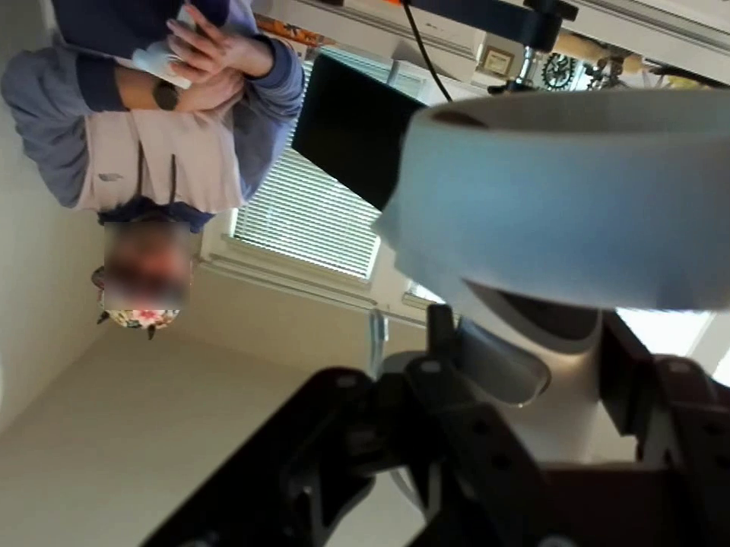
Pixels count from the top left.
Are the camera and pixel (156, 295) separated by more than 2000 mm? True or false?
False.
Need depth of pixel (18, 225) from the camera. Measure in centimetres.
About 152.0 cm.
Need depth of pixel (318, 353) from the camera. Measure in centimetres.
About 226.2 cm.
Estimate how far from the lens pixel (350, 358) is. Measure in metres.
About 2.257 m.
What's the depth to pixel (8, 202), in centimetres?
About 145.7 cm.
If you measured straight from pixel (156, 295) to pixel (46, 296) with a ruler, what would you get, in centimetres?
About 82.4 cm.
